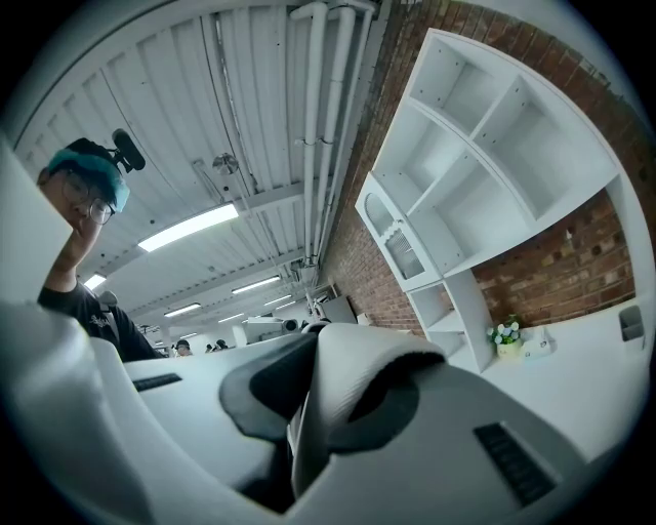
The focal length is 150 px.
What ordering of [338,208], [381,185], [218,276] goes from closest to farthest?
[381,185]
[338,208]
[218,276]

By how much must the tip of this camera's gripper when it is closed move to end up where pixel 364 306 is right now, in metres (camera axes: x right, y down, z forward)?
(0.599, 0.654, 2.226)

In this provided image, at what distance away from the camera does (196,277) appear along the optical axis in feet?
9.278

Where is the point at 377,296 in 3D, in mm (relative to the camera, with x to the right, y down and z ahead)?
(633, 445, 1837)

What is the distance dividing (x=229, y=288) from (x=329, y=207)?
3202mm

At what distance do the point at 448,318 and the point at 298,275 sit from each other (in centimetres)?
360.4

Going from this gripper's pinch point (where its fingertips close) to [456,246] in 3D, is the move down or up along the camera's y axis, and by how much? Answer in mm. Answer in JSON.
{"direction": "up", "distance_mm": 124}

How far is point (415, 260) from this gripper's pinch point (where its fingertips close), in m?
0.734

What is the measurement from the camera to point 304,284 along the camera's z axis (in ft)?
13.732

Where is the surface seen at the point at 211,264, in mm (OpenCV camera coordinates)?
(-2271, 65, 2681)

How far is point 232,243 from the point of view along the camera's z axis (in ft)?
8.031

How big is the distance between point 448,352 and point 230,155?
197.8 cm

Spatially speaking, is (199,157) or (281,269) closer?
(199,157)

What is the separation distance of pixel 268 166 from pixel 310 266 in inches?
103.96

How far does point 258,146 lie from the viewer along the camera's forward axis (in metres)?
1.260

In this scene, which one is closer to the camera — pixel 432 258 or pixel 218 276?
pixel 432 258

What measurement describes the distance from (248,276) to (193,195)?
91.71 inches

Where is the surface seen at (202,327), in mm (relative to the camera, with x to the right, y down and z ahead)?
(-3903, 2111, 3923)

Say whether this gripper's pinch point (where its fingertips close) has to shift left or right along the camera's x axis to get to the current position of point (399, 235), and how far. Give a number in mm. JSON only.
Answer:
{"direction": "right", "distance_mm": 377}

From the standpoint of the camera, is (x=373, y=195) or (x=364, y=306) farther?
(x=364, y=306)

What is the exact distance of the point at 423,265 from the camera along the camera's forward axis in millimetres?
640

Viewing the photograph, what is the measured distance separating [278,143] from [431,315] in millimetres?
1927

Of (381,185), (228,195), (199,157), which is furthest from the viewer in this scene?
(228,195)

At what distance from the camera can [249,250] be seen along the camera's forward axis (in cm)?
286.5

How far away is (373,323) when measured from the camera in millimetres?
2177

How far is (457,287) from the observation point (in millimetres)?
562

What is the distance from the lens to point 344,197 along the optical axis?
178.8 cm
